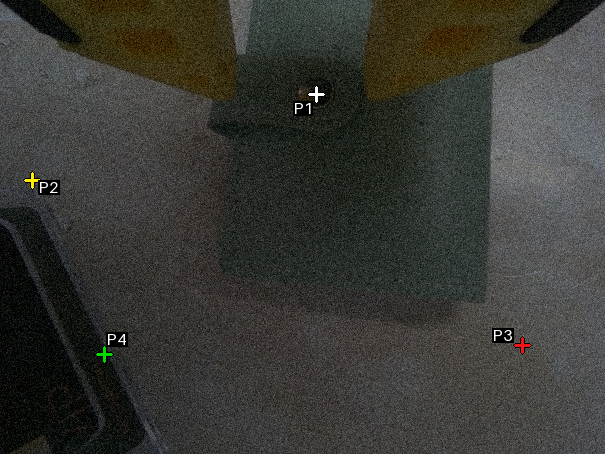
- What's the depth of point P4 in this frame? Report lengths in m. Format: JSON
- {"value_m": 0.116}
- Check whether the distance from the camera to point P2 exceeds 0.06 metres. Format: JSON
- {"value": true}
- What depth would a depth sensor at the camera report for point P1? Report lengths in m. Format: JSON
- {"value_m": 0.099}
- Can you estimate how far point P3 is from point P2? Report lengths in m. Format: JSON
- {"value_m": 0.171}
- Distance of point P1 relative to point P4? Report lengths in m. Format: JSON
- {"value_m": 0.102}
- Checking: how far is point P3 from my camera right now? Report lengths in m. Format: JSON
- {"value_m": 0.107}
